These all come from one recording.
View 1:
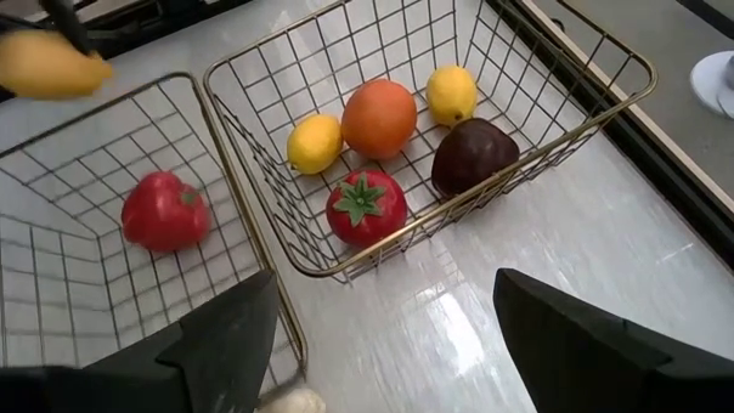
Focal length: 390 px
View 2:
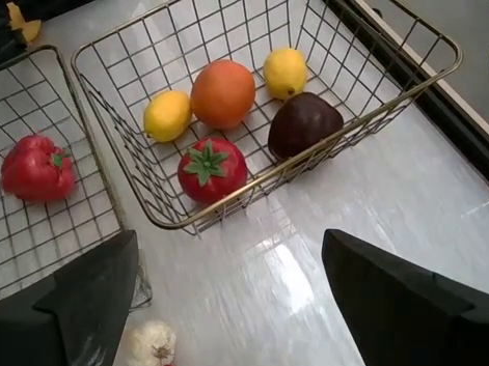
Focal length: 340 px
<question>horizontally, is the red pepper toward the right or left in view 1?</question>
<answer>left</answer>
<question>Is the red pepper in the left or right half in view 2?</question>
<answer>left</answer>
